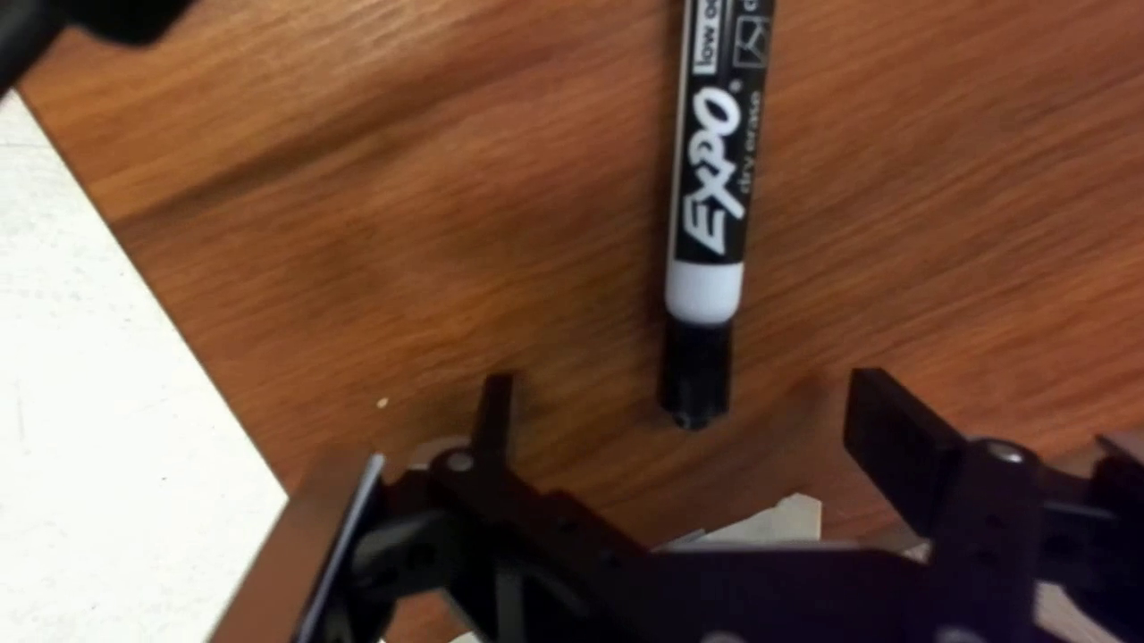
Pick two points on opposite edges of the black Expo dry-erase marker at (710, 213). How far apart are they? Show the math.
True span ≈ 1.6 cm
Opposite edges: (670, 210), (747, 216)
Span in the image = √((747 - 670)² + (216 - 210)²) = 77 px
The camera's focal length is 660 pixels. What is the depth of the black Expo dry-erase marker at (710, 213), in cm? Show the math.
Depth = focal length × true span / span in the image = 660 × 1.6 / 77 = 13.7 cm
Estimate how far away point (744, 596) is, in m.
0.080
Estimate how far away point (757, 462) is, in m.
0.174
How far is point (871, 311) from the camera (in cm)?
16.3
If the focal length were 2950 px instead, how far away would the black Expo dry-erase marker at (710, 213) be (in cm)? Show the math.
Depth = focal length × true span / span in the image = 2950 × 1.6 / 77 = 61.3 cm
